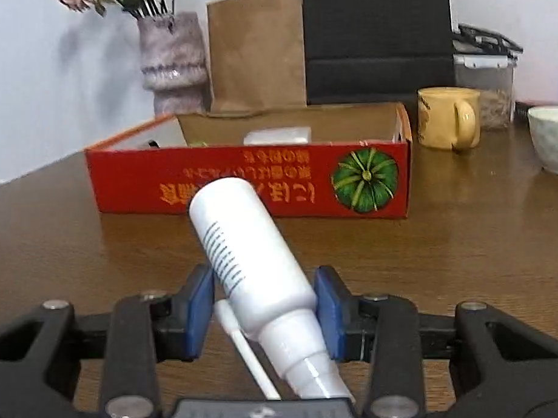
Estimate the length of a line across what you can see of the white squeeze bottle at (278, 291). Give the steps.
True size ~ 2.4 cm
Edge pixels: (235, 312), (306, 278)
Size in pixels = sqrt((306 - 235)**2 + (312 - 278)**2) = 79 px
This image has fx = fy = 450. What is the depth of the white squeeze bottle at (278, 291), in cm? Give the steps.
Depth = focal length * true size / size in pixels = 450 * 2.4 / 79 = 13.7 cm
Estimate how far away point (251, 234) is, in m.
0.144
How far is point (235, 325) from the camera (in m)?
0.133
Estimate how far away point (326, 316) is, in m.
0.114
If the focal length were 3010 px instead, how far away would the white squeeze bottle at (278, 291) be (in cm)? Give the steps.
Depth = focal length * true size / size in pixels = 3010 * 2.4 / 79 = 91.4 cm
